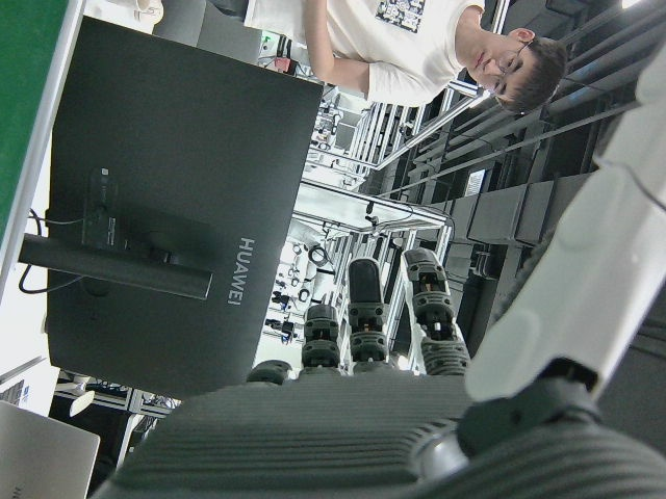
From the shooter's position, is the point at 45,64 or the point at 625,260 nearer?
the point at 625,260

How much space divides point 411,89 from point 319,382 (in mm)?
1509

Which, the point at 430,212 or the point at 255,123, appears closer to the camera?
the point at 255,123

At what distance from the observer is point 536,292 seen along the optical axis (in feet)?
0.302

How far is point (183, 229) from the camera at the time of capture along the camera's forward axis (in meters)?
0.641

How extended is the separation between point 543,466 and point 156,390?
2.565 ft

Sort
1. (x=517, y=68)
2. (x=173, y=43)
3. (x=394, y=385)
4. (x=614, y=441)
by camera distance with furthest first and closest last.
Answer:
(x=517, y=68)
(x=173, y=43)
(x=394, y=385)
(x=614, y=441)

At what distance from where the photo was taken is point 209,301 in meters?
0.684

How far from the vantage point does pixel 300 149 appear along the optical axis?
600 mm

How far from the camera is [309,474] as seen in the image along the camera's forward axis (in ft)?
0.281

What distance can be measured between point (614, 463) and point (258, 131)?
567mm

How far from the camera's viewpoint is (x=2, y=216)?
246mm

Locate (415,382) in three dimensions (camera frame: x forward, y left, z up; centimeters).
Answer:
(11.4, -1.9, -3.1)

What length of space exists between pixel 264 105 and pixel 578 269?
542 millimetres

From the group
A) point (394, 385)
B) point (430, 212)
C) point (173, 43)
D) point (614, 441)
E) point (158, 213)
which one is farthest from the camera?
point (430, 212)

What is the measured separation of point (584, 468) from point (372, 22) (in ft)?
4.794

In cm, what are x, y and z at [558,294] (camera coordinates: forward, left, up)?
(8.7, -4.0, -0.8)

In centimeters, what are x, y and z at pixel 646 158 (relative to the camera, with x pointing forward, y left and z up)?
(8.8, -5.7, 1.7)

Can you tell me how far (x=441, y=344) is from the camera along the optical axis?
0.193 m

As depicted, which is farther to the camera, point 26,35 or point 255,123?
point 255,123

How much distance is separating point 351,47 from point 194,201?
3.295 ft

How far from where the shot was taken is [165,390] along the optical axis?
2.503 ft

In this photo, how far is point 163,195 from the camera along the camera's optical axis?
62.4 cm
